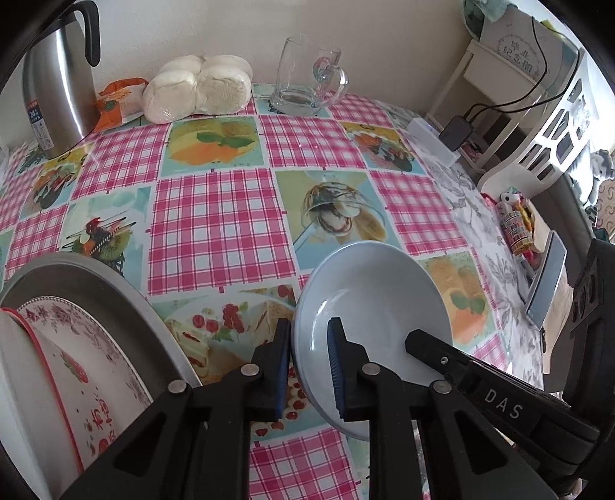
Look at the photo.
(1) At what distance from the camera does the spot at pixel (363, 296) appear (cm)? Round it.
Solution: I'd say 16 centimeters.
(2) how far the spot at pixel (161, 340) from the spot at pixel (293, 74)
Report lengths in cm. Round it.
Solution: About 35 centimeters apart.
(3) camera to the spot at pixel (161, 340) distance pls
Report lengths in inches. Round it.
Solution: The spot at pixel (161, 340) sits about 4 inches away.
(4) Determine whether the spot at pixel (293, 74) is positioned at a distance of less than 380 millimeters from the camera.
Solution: yes
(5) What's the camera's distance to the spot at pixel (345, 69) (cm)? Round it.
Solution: That's 37 centimeters.
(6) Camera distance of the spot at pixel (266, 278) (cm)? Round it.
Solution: 19 centimeters from the camera.
